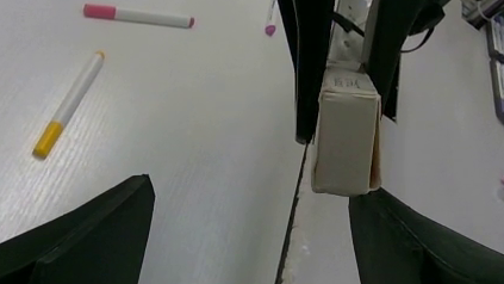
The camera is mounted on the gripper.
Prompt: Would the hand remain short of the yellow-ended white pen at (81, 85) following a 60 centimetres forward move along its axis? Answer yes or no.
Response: no

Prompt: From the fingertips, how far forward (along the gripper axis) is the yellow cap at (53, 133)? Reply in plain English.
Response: In the pointing direction, the distance still to close between the jaws and the yellow cap at (53, 133) is 17.9 centimetres.

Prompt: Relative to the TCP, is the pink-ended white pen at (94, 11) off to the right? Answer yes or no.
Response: no

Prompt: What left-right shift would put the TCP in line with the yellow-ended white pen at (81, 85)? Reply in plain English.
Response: The side offset from the fingertips to the yellow-ended white pen at (81, 85) works out to 16.8 centimetres to the left.

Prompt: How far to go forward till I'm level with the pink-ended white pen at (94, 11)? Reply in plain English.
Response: The pink-ended white pen at (94, 11) lies ahead of the gripper tips, along the gripper axis, by 32.5 centimetres.

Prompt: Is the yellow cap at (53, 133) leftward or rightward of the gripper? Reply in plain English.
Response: Relative to the gripper, the yellow cap at (53, 133) is on the left.

